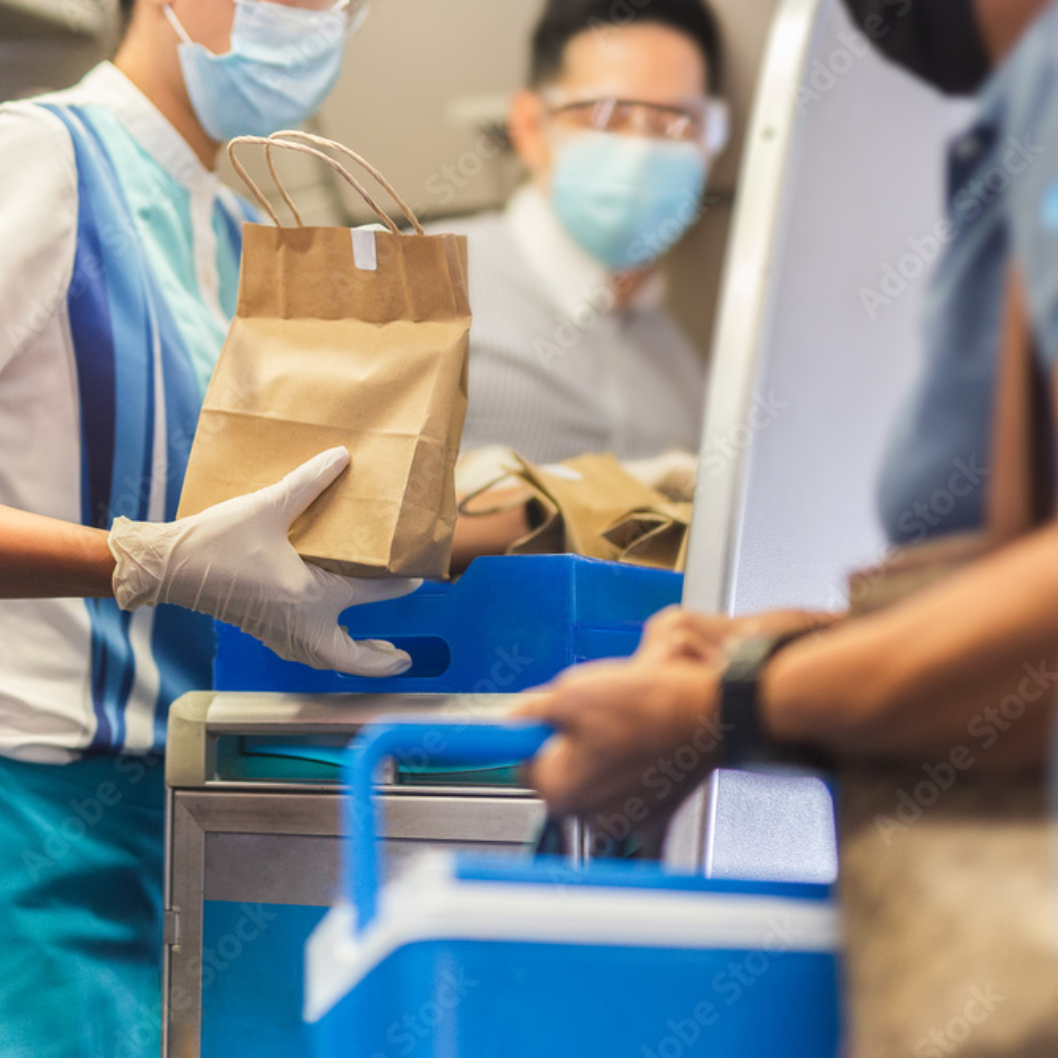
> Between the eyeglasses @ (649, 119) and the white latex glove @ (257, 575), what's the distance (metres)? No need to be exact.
0.6 meters.
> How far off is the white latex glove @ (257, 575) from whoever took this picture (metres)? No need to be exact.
1.3 meters.
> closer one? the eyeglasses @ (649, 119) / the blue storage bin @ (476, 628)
The blue storage bin.
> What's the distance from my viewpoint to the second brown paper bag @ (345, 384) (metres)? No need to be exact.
1.4 meters.
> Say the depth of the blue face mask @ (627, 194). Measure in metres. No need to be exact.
1.8 meters.
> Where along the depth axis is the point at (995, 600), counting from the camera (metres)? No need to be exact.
0.9 meters.
